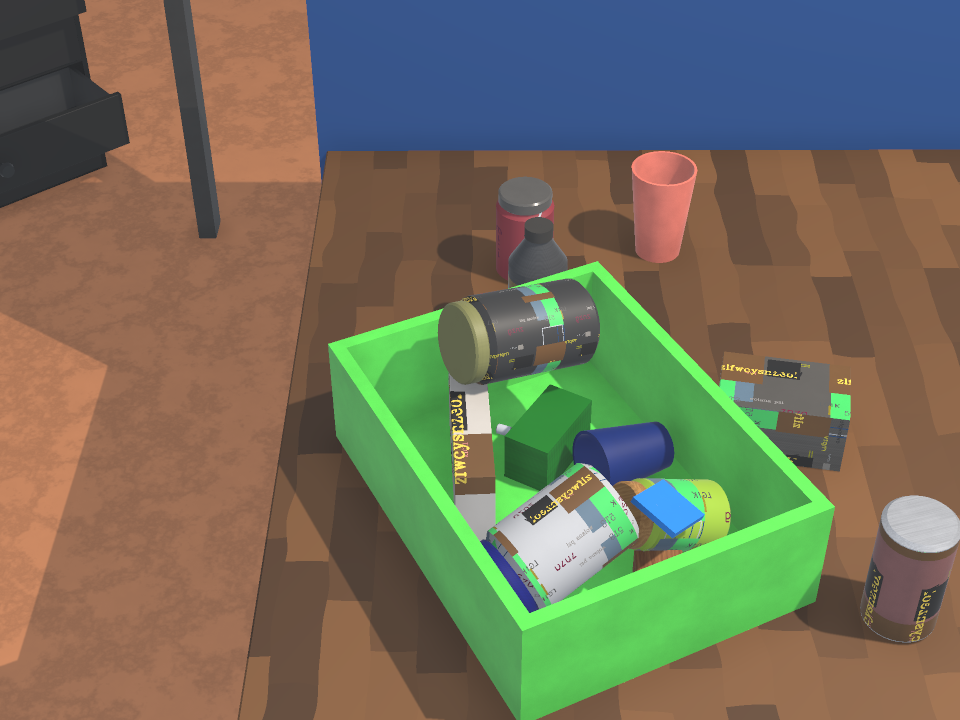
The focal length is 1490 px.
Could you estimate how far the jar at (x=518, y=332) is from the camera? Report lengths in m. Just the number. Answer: 1.38
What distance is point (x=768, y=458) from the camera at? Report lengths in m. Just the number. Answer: 1.32
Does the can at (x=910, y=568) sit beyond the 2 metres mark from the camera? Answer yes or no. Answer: no
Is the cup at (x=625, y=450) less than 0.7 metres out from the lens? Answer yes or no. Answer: no
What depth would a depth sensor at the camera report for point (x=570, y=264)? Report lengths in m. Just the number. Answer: 1.74
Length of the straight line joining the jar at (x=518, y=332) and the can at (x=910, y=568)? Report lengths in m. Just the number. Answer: 0.40
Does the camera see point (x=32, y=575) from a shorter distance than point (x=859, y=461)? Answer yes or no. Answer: no
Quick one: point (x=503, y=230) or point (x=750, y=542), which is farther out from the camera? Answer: point (x=503, y=230)
